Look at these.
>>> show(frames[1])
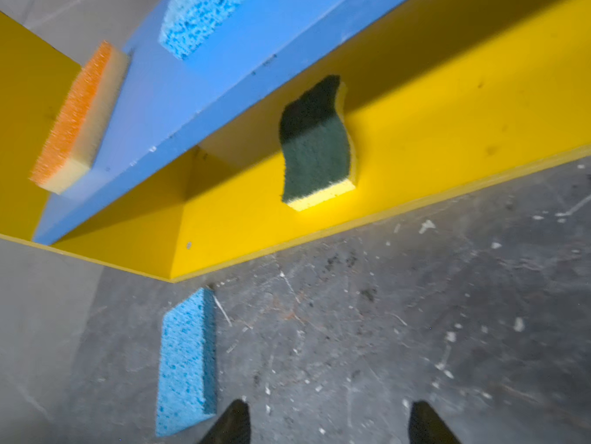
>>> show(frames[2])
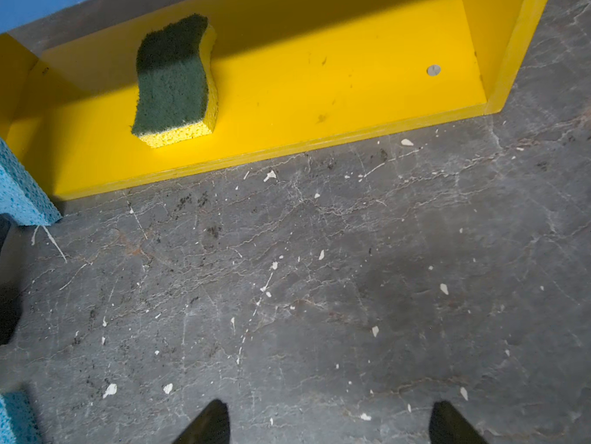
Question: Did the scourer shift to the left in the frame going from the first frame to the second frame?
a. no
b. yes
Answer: b. yes

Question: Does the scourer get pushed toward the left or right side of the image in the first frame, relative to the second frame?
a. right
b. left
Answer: a. right

